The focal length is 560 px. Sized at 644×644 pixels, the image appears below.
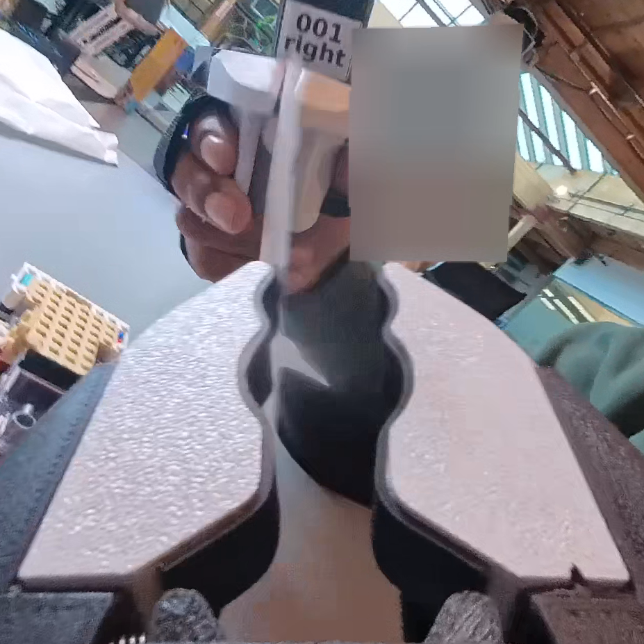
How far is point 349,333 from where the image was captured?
35.0 cm

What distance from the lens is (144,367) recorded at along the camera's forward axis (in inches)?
3.70

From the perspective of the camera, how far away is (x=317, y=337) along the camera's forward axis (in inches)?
14.01

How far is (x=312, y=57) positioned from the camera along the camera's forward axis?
28.4 cm

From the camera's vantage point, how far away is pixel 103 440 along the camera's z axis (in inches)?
3.17

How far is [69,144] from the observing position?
55.2 centimetres

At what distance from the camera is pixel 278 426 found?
0.413 meters

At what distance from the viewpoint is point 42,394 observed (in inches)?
7.15
